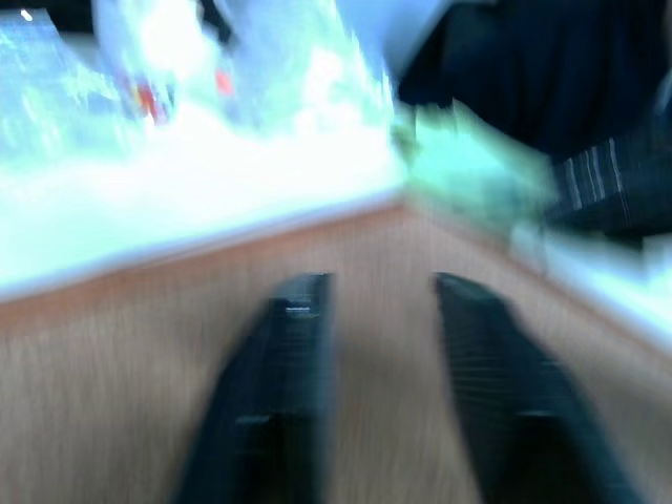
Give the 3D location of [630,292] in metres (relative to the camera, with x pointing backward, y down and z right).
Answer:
(-0.323, 0.029, 0.231)

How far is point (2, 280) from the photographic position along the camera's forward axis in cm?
16.7

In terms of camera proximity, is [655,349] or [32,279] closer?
[32,279]

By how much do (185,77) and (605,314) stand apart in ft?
1.379

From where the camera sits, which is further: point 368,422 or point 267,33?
point 267,33

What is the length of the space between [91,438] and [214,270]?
0.305 ft

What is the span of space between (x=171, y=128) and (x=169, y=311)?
0.230m

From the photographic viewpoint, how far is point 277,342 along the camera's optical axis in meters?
0.070

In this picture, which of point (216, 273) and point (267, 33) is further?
point (267, 33)

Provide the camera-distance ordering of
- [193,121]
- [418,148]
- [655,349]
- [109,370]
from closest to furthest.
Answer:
[109,370] → [655,349] → [193,121] → [418,148]

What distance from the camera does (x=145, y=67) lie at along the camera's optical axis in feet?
1.092

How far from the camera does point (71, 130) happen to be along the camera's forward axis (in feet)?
0.872

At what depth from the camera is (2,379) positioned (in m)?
0.129

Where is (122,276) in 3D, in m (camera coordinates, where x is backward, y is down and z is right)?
(-0.180, 0.009, -0.094)

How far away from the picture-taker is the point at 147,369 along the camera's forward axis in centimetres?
14.6

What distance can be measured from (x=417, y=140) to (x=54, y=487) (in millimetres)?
440

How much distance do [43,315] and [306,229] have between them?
5.66 inches

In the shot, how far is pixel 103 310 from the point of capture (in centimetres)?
16.2

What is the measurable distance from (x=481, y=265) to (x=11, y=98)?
313 mm

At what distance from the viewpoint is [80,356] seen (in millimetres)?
143

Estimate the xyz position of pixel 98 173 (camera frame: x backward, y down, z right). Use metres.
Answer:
(-0.258, -0.051, -0.150)

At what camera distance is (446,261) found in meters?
0.277

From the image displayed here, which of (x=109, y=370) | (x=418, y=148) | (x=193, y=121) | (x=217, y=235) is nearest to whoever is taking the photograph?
(x=109, y=370)
